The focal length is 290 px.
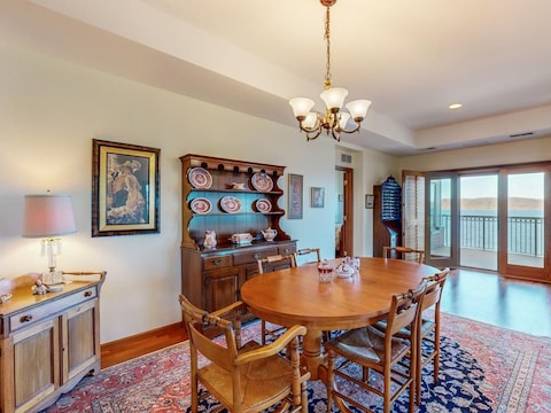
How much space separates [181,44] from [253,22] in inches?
23.7

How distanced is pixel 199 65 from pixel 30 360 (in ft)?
7.82

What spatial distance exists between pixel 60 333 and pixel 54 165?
1341 millimetres

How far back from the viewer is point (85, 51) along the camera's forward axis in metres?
2.38

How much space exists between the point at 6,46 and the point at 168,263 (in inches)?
86.5

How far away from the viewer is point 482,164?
5.43 meters

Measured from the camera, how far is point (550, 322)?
314cm

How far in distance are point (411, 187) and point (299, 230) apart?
303 cm

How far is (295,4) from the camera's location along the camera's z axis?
7.03ft

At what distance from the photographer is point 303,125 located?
2396 millimetres

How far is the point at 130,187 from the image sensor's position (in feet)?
9.47

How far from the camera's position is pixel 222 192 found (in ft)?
11.6

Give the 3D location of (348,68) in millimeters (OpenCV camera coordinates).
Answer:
(788, -1481, 3083)

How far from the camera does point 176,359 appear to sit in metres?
2.57

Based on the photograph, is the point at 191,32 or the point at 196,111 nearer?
the point at 191,32

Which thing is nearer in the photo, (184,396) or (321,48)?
(184,396)

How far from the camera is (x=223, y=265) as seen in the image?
10.2 feet

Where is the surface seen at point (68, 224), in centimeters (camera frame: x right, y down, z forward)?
(-149, 13, 222)

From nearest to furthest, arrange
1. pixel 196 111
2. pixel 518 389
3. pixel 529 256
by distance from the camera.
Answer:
pixel 518 389
pixel 196 111
pixel 529 256

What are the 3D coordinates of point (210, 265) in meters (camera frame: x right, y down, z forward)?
(-0.65, 0.60, 3.01)

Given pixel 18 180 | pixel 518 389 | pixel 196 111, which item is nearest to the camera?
pixel 518 389

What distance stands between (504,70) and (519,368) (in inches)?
117

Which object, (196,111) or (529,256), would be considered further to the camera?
(529,256)
